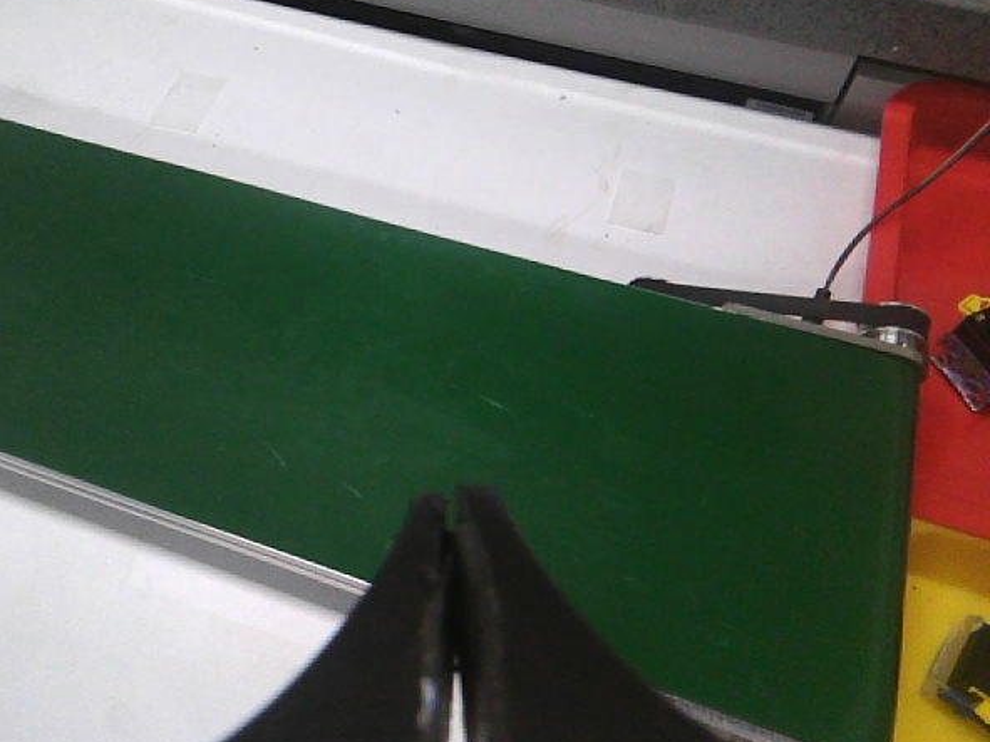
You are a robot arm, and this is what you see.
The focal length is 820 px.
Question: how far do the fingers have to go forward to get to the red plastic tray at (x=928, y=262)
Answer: About 31.2 centimetres

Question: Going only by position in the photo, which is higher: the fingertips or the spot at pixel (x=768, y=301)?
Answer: The spot at pixel (x=768, y=301)

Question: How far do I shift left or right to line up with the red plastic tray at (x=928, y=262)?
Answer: Right 23.9 centimetres

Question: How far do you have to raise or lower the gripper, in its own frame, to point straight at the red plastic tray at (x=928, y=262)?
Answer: Down 4.5 centimetres

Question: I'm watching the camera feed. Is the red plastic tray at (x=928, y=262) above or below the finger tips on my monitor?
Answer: Above

